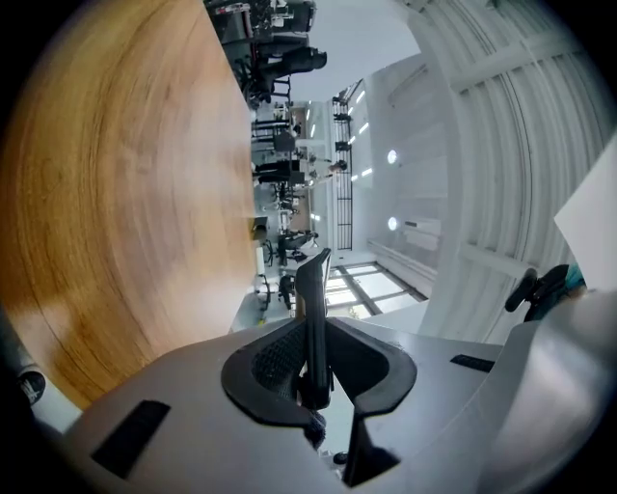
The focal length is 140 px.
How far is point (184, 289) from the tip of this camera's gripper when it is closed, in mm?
306

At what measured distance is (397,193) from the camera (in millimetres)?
5640

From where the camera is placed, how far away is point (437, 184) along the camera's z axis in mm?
3827

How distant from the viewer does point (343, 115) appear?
5.42 meters

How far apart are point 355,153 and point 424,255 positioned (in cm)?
527.7

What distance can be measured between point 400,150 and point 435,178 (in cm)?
204.0

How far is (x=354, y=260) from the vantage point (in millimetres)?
6426

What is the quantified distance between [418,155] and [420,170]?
56.5 cm

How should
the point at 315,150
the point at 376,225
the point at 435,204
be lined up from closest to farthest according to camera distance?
the point at 435,204 → the point at 315,150 → the point at 376,225

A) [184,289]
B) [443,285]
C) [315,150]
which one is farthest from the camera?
[315,150]

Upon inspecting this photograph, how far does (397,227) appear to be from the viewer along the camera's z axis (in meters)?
5.67

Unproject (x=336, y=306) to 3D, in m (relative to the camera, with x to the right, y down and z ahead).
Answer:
(0.664, 1.714, 3.907)

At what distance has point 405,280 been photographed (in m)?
4.81

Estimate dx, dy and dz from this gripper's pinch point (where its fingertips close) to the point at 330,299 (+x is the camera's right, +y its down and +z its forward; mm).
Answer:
(496, 1564, 4087)

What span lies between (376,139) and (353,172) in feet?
6.24

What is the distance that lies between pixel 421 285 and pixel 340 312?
2.89 m

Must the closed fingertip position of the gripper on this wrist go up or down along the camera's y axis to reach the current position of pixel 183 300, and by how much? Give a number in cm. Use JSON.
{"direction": "down", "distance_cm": 5.9}

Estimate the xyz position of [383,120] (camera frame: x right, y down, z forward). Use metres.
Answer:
(3.087, -5.555, 4.909)

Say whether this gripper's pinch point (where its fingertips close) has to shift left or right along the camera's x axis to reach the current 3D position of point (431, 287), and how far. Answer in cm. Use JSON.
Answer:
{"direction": "right", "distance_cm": 364.9}

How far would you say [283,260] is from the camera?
129.31 inches

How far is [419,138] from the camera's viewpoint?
3.90 meters

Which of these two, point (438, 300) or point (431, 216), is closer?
point (438, 300)

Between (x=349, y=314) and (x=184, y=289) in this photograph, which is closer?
(x=184, y=289)

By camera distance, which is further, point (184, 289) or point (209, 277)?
point (209, 277)

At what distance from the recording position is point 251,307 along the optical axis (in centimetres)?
201.1

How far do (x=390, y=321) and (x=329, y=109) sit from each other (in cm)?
793.7

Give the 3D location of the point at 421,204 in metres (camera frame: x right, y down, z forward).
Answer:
(4.001, -1.533, 4.572)
